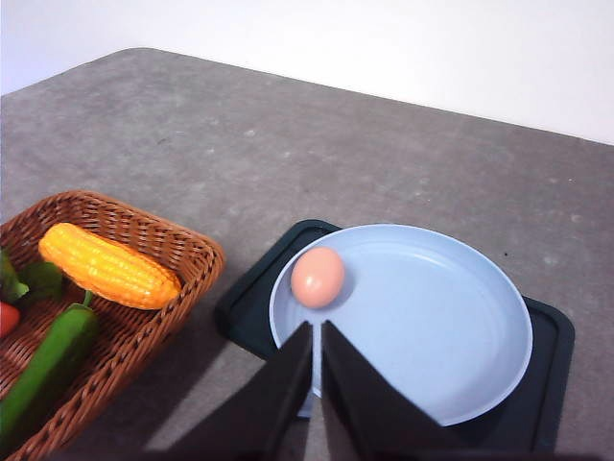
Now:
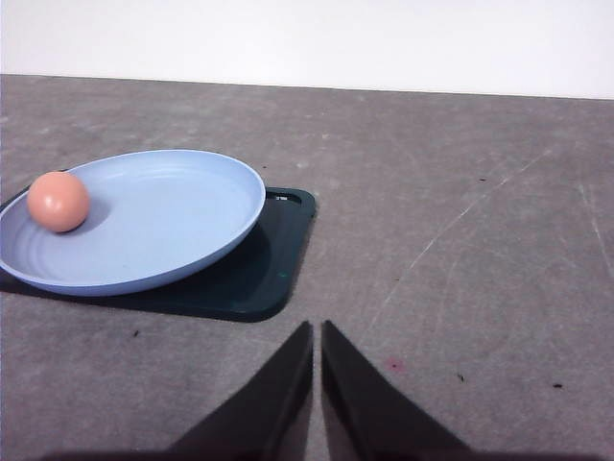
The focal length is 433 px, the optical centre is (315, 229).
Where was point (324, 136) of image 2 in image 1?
[574, 219]
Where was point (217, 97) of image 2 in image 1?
[446, 132]
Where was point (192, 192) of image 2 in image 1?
[436, 284]
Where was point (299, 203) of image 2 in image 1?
[555, 330]
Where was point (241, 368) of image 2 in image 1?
out of view
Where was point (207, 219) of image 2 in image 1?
[455, 329]
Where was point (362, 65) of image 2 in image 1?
out of view
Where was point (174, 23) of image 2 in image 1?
[417, 45]
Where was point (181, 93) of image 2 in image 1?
[408, 121]
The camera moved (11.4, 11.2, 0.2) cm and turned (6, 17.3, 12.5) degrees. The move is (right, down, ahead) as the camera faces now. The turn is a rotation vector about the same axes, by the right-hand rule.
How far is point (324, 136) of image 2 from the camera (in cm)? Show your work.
In image 1: (574, 219)
Lens distortion: small
Corrected for the turn = (574, 219) rotated by (-6, -17.3, -12.5) degrees = (418, 227)
Parallax in x = 418 − 324 = 94 px
Pixels from centre = 418 − 315 = 103 px
Depth = (focal length × move right − pixels from centre × move ahead) / parallax = (433 × 11.4 − 103 × 0.2) / 94 = (4936.2 − 20.6) / 94 = 4915.6 / 94 = 52.3 cm
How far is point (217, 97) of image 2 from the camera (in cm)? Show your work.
In image 1: (446, 132)
Lens distortion: small
Corrected for the turn = (446, 132) rotated by (-6, -17.3, -12.5) degrees = (293, 171)
Parallax in x = 293 − 217 = 76 px
Pixels from centre = 293 − 315 = -22 px
Depth = (focal length × move right − pixels from centre × move ahead) / parallax = (433 × 11.4 − (-22) × 0.2) / 76 = (4936.2 − (-4.4)) / 76 = 4940.6 / 76 = 65.0 cm
